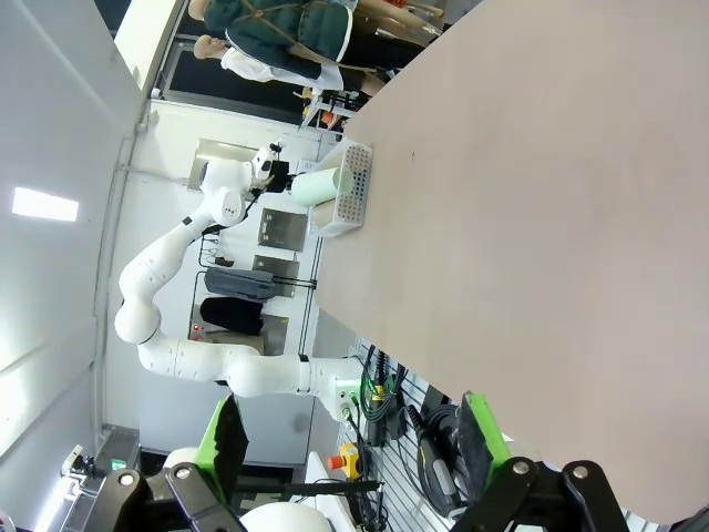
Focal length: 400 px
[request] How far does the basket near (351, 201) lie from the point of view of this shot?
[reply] Around 88 cm.
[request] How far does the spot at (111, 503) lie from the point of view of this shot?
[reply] Around 7 cm.
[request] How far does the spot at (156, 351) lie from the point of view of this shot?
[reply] Around 95 cm.
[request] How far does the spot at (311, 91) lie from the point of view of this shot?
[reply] Around 308 cm.
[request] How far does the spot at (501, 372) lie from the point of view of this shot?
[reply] Around 40 cm.
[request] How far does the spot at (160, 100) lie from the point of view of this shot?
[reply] Around 370 cm.
